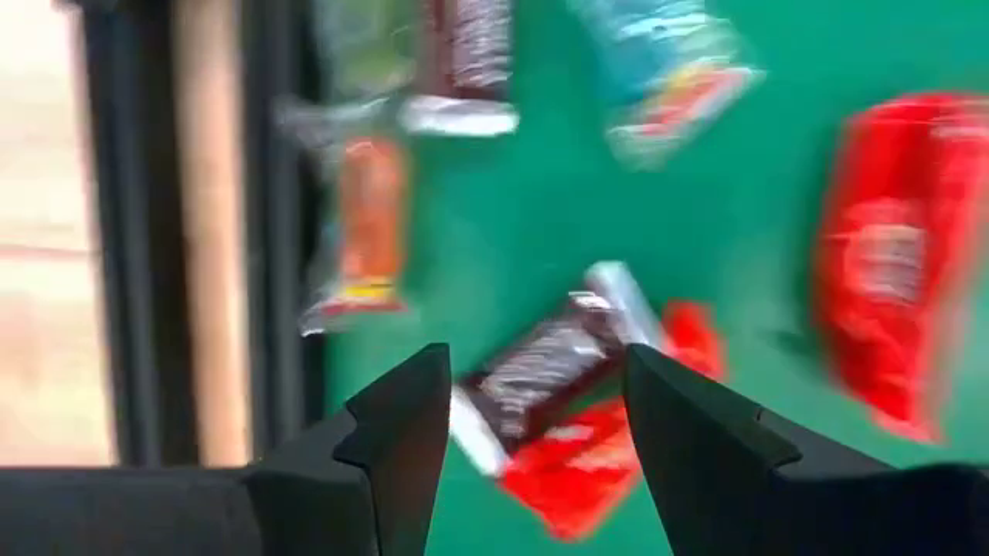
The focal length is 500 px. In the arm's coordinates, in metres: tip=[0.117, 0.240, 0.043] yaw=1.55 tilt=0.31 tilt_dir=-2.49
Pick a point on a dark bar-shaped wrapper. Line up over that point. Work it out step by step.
Dark bar-shaped wrapper: pixel (513, 396)
Where the gripper would land: (559, 331)
Error right in the picture ~ -0.014 m
Error up in the picture ~ -0.021 m
Picture right, in the arm's axes = (cos(yaw), sin(yaw)) = (cos(1.55), sin(1.55)) = (0.021, 1.000)
Picture up, in the arm's axes = (-sin(yaw), cos(yaw)) = (-1.000, 0.021)
Move = error right * picture right + error up * picture up = -0.014 * (0.021, 1.000) + (-0.021) * (-1.000, 0.021) = (0.021, -0.014) m
Goal = tip + move = (0.117, 0.240) + (0.021, -0.014) = (0.138, 0.226) m
Length of the move = sqrt(0.021**2 + (-0.014)**2) = 0.025 m
Already lined up (within 0.02 m)? 0.025 >= 0.02, so no
